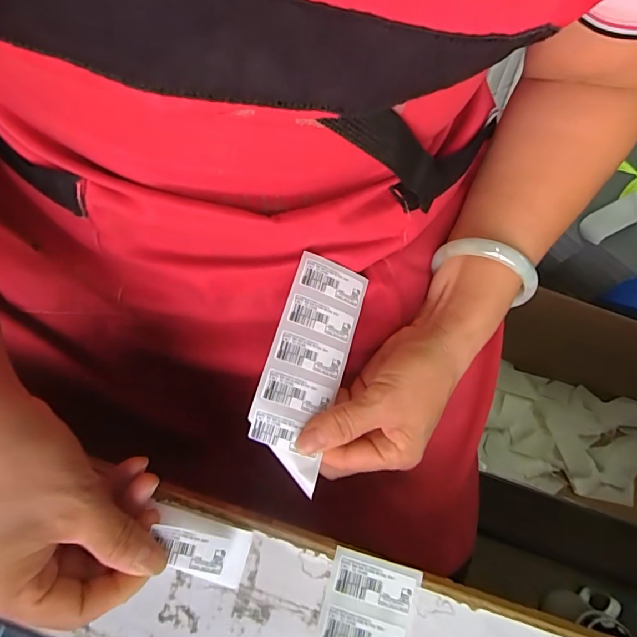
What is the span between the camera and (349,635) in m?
0.24

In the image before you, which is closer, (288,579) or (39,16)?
(39,16)

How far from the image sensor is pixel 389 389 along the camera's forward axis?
25.8 centimetres

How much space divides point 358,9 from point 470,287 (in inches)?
6.97

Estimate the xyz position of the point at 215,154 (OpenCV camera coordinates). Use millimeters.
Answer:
(-54, -86, 231)

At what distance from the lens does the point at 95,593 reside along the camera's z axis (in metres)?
0.22

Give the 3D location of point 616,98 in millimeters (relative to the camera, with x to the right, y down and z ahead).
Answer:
(187, -138, 276)

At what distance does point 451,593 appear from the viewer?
0.25 m

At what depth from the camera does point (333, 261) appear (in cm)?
30.0

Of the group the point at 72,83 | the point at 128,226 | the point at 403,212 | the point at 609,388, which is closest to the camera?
the point at 72,83

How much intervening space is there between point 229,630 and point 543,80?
1.305 feet

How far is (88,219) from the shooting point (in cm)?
26.3

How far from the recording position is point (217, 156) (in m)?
0.23

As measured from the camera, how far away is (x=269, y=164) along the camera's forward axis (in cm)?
24.7

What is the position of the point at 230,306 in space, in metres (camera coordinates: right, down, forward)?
(-0.060, -0.008, 0.300)

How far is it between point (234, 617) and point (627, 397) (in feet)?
3.32

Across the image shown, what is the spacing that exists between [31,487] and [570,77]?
0.38 meters

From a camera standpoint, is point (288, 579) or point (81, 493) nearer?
point (81, 493)

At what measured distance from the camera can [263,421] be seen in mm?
269

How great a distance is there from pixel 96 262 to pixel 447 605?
30.7cm

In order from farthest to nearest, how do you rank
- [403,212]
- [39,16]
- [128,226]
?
1. [403,212]
2. [128,226]
3. [39,16]

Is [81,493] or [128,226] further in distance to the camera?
[128,226]

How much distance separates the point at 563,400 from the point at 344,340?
0.87 m
